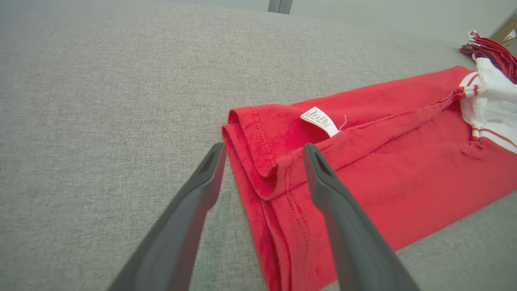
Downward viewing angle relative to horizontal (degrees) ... 56 deg
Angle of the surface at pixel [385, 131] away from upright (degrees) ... 71 deg
